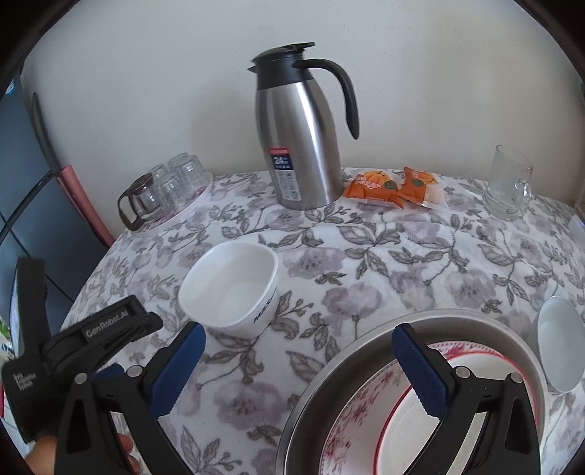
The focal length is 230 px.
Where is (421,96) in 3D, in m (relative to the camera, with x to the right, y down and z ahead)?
(0.248, -0.319, 0.307)

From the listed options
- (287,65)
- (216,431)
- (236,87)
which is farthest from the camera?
(236,87)

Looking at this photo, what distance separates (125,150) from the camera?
23.14 inches

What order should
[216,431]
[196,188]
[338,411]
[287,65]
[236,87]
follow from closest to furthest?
1. [338,411]
2. [216,431]
3. [287,65]
4. [236,87]
5. [196,188]

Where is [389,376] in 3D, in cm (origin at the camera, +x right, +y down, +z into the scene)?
(7.0, 8.9, 14.2)

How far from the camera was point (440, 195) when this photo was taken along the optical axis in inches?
11.47

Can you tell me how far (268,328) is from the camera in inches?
9.75

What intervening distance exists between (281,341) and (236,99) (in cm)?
51.1

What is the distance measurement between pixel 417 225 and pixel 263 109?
28.4cm

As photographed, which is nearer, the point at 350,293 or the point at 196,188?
the point at 350,293

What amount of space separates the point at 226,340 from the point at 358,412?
172mm

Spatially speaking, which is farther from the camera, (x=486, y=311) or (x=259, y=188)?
(x=259, y=188)

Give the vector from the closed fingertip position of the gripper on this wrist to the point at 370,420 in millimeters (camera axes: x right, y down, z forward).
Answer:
(57, 90, 5)

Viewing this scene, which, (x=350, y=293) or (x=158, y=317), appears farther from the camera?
(x=350, y=293)

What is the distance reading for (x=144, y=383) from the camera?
0.057 metres

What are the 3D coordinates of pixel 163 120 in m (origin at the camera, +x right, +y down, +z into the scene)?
(-0.390, -0.404, 0.481)

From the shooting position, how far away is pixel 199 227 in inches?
16.65

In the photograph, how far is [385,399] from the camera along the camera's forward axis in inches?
5.58

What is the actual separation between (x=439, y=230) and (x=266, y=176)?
1.276ft

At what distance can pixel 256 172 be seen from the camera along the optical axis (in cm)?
53.3

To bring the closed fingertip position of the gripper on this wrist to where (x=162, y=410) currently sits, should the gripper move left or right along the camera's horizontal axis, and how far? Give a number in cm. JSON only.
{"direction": "left", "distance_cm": 5.1}

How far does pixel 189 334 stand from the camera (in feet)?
0.298

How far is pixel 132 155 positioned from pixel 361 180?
2.611 ft

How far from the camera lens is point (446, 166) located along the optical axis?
0.393m

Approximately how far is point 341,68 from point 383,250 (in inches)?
10.13

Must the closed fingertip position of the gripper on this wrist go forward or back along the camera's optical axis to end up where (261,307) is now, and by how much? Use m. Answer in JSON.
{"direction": "forward", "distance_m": 0.078}

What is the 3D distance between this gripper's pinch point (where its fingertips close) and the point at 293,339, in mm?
117
